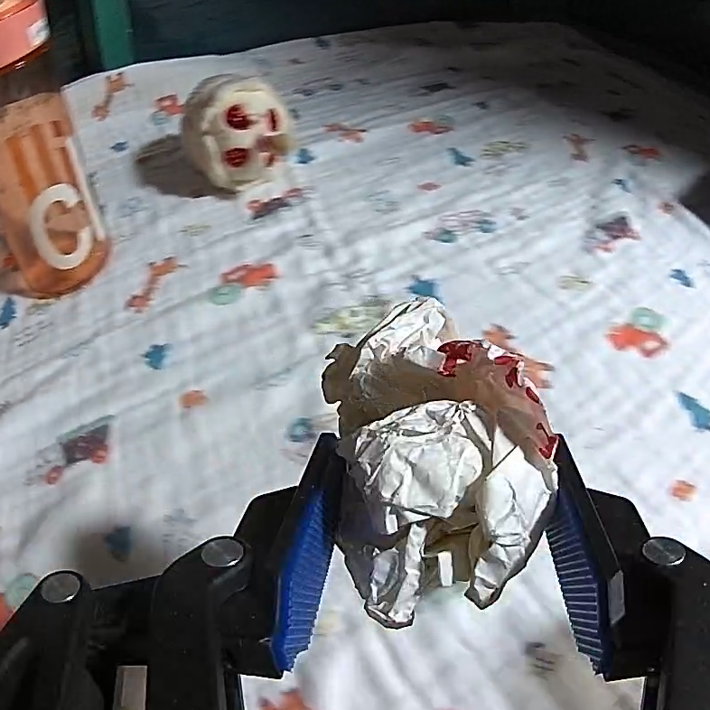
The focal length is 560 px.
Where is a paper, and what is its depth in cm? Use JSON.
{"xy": [445, 443], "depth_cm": 9.3}
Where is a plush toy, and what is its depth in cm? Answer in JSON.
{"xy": [235, 120], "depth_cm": 35.9}
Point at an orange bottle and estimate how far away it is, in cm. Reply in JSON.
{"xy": [14, 76], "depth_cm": 22.0}
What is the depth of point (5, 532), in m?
0.20
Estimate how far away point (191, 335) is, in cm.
30.0
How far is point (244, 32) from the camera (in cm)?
54.3
